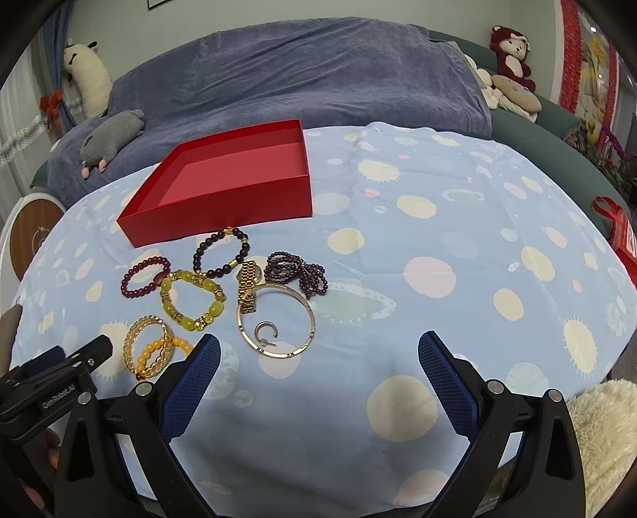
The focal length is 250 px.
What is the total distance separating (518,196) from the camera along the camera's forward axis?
28.3cm

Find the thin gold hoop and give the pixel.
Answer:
[277, 319]

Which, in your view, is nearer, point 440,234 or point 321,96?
point 440,234

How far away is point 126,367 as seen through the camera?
0.154m

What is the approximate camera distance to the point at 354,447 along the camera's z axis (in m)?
0.120

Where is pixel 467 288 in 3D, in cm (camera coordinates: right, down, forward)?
(12.8, 1.8, 18.7)

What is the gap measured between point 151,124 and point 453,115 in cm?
157.6

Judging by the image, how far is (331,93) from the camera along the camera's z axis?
916 mm

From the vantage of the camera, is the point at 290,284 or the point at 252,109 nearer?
the point at 290,284

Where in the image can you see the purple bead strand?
[297,271]

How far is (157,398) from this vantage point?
62 mm

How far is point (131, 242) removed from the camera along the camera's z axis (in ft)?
0.813

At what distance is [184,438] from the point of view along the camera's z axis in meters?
0.122

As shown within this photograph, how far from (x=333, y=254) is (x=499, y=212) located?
0.771 feet

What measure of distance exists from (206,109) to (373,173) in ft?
3.789

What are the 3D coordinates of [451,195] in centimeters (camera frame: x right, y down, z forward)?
(17.2, -9.5, 28.1)

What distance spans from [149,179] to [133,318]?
0.223 metres

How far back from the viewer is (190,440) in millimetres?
121

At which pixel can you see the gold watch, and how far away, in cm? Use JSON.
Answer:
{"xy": [248, 285], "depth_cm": 19.7}

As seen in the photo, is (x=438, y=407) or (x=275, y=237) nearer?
(x=438, y=407)
